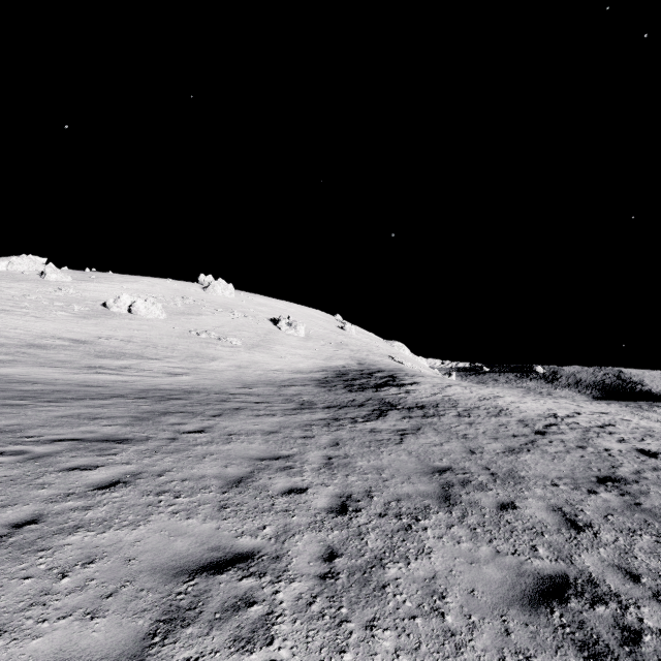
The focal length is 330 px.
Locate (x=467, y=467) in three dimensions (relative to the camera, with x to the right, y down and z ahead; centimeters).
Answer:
(356, 356, 861)

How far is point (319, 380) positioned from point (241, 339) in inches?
789

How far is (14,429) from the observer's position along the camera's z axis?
27.2ft

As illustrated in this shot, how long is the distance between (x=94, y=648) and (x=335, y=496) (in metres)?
4.15

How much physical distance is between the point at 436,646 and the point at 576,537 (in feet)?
12.4

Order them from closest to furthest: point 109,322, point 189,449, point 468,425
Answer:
point 189,449 < point 468,425 < point 109,322

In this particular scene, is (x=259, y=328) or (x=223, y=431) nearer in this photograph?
(x=223, y=431)

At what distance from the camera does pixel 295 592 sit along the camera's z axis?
3.75 m

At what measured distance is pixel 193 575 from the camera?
12.5 feet

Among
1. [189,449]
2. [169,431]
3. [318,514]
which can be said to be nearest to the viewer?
[318,514]

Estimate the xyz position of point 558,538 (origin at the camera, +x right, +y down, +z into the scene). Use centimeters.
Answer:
(369, 337, 535)

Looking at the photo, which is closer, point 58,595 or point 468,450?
point 58,595

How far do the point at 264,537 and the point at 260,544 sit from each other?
0.60 feet

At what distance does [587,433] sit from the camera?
13.6m

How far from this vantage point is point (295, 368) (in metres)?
38.2

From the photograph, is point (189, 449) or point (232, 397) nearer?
point (189, 449)

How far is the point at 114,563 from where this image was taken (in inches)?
152

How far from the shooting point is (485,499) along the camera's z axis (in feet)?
21.9

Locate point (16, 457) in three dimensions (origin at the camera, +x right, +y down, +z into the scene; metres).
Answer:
(-6.20, 2.49, 6.52)

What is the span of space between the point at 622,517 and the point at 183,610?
7.66 meters

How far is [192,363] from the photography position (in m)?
30.3

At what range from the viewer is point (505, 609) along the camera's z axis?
12.2 ft

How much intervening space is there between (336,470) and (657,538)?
19.1ft
